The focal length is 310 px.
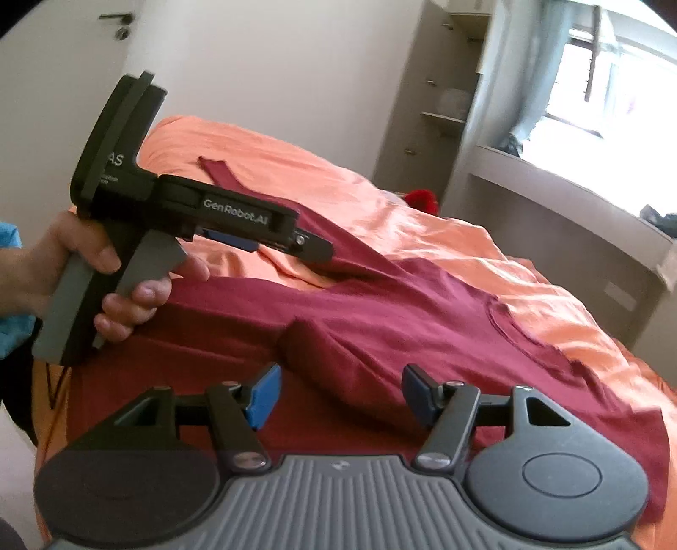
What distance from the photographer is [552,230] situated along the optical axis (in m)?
1.71

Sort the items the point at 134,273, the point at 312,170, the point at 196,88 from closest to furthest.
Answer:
the point at 134,273
the point at 312,170
the point at 196,88

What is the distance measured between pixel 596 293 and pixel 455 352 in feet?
6.44

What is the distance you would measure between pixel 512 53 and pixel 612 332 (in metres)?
1.88

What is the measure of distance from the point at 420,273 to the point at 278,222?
27.9 centimetres

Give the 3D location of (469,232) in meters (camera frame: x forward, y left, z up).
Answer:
(0.620, -0.263, 0.134)

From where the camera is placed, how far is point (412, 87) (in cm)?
171.8

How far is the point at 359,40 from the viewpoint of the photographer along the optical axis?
1.36m

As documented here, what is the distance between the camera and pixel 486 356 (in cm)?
25.5

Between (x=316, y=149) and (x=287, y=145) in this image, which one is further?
(x=316, y=149)

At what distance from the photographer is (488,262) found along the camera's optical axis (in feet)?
1.64

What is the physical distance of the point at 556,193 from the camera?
1.27 metres

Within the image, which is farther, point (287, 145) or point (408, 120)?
point (408, 120)

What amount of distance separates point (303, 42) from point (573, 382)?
1767mm

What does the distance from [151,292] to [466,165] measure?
184.3 centimetres

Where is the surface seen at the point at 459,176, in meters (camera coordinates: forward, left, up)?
(1.626, -0.657, 0.687)

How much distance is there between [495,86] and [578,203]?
2.844 ft

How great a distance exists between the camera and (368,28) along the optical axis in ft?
4.36

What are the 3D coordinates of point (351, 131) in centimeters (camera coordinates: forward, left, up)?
(170.7, -4.0, 98.9)

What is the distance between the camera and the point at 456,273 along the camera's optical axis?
0.46m

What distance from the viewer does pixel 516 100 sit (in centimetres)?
158.4

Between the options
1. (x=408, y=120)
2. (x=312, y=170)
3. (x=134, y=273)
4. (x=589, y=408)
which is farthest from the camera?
(x=408, y=120)

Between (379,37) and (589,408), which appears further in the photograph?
(379,37)
